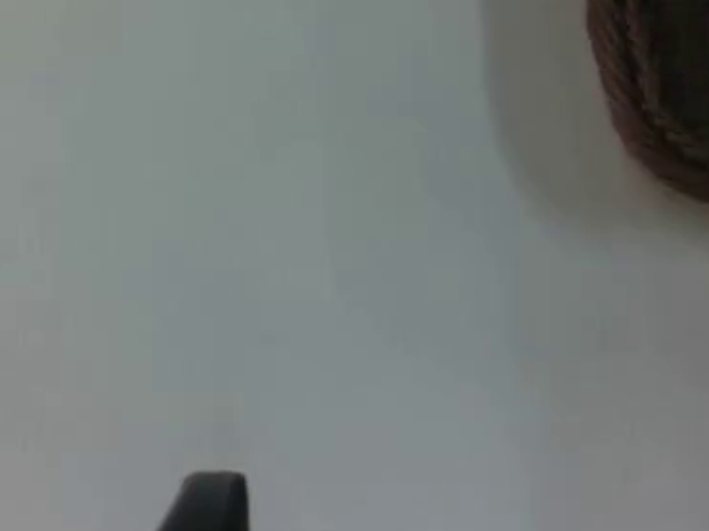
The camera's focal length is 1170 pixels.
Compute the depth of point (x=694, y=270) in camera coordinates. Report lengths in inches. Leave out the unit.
16.6

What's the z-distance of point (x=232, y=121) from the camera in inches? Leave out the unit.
16.6

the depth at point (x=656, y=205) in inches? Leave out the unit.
16.9

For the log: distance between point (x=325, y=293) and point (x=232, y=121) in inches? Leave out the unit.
2.9

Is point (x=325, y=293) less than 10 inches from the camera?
No

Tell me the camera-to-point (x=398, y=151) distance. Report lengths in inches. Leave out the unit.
16.8

